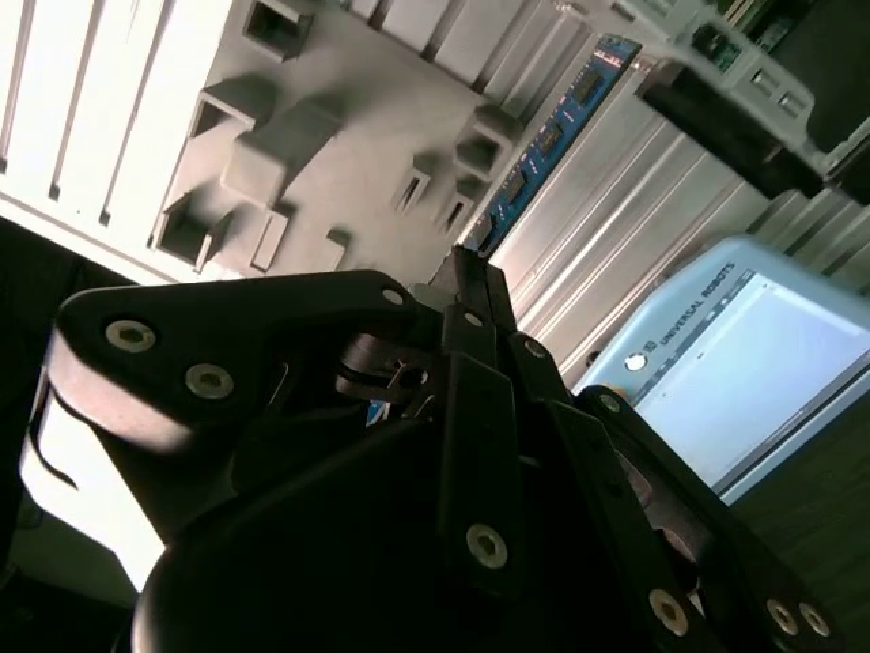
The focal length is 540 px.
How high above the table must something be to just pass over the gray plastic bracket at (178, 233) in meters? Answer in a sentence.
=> The top of the gray plastic bracket at (178, 233) is 0.043 meters above the table.
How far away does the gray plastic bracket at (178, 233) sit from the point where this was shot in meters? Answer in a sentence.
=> Relative to the camera, the gray plastic bracket at (178, 233) sits at a depth of 0.413 meters.
